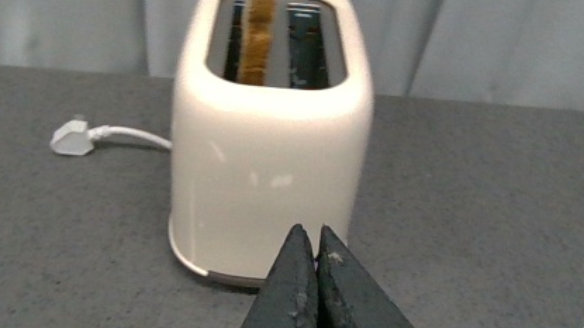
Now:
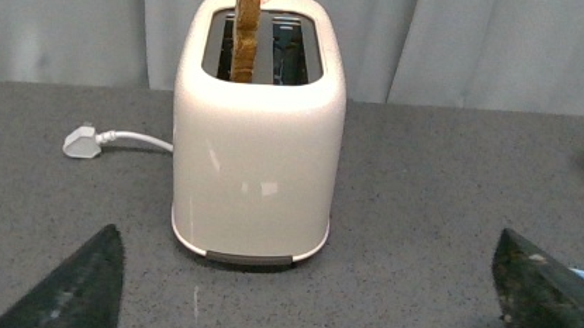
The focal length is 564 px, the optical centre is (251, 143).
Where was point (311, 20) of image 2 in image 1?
[332, 8]
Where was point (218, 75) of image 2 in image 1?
[225, 72]
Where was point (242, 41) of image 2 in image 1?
[254, 36]
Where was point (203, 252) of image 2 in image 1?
[204, 272]
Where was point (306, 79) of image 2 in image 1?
[326, 80]
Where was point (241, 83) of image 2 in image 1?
[251, 86]
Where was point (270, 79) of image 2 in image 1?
[285, 79]
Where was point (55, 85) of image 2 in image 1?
[46, 70]
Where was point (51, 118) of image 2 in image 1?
[40, 108]
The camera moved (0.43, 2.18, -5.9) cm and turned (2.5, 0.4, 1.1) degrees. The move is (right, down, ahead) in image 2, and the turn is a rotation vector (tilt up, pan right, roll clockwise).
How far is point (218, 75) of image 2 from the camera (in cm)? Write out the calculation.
In image 1: (225, 72)
Lens distortion: small
Corrected for the turn = (225, 72) rotated by (-2.5, -0.4, -1.1) degrees = (220, 97)
Disparity in y = 97 - 75 = 22 px
Pixels from centre = 97 - 143 = -46 px
Depth = (focal length × move down - pixels from centre × move ahead) / disparity = (564 × 2.18 - (-46) × (-5.9)) / 22 = (1229.52 - 271.4) / 22 = 958.12 / 22 = 43.6 cm
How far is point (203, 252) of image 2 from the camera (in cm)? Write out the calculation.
In image 1: (204, 272)
Lens distortion: small
Corrected for the turn = (204, 272) rotated by (-2.5, -0.4, -1.1) degrees = (202, 299)
Disparity in y = 299 - 252 = 47 px
Pixels from centre = 299 - 143 = 156 px
Depth = (focal length × move down - pixels from centre × move ahead) / disparity = (564 × 2.18 - 156 × (-5.9)) / 47 = (1229.52 - (-920.4)) / 47 = 2149.92 / 47 = 45.7 cm
